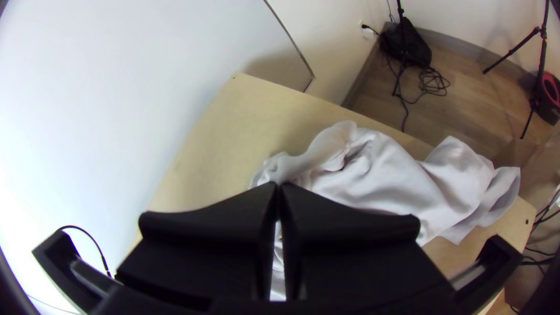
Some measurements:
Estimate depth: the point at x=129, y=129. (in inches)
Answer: Its depth is about 16.9 in.
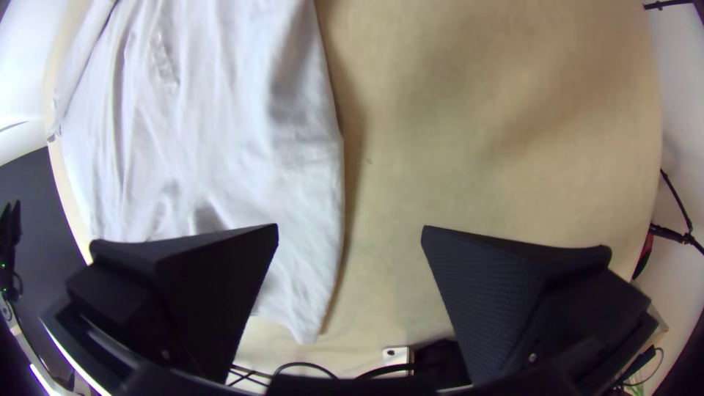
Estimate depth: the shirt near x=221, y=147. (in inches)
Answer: Its depth is about 6.4 in.
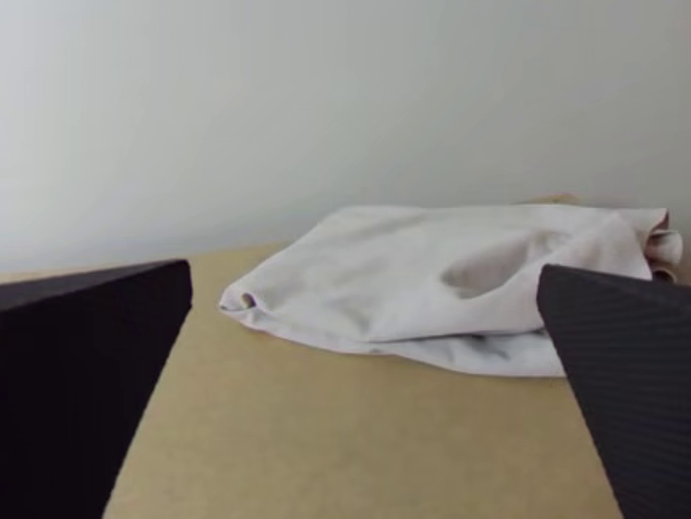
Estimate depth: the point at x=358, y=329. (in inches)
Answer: Its depth is about 14.4 in.
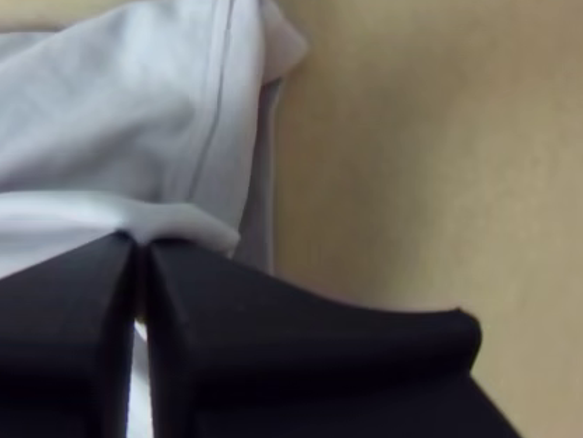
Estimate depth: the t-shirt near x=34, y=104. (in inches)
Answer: Its depth is about 6.1 in.
